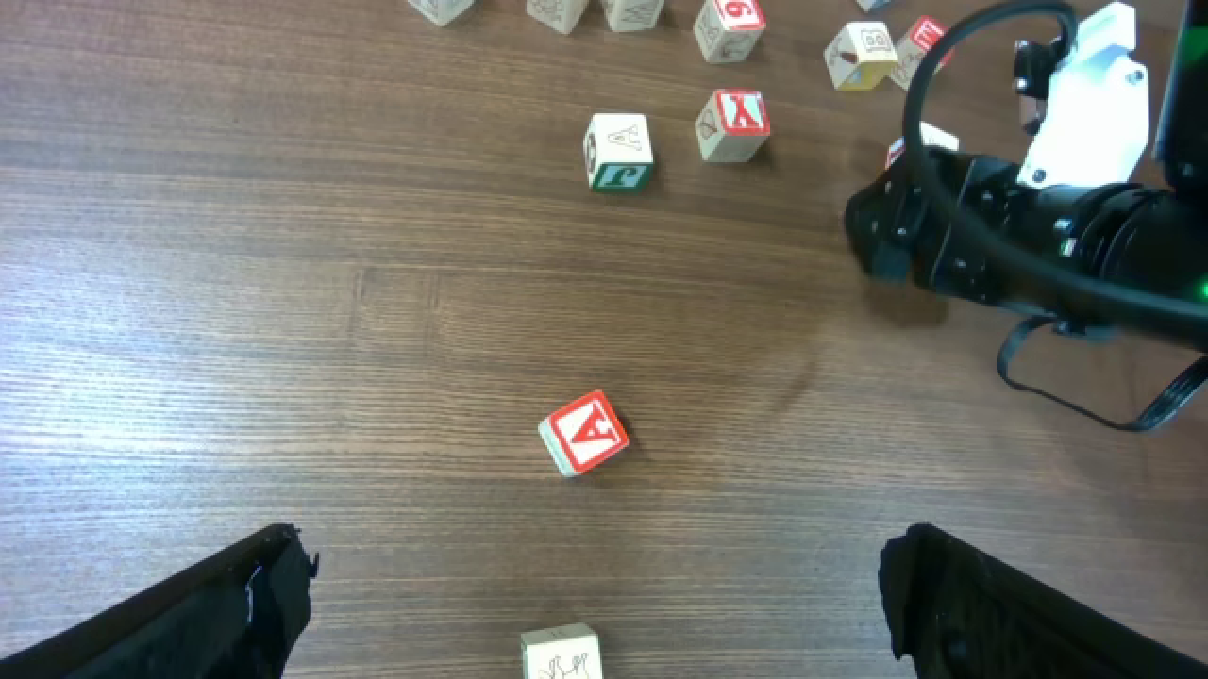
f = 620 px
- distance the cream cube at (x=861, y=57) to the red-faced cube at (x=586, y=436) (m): 0.303
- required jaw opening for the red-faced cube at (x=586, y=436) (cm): 3.4
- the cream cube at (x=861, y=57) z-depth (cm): 38.8
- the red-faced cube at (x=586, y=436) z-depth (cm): 28.0
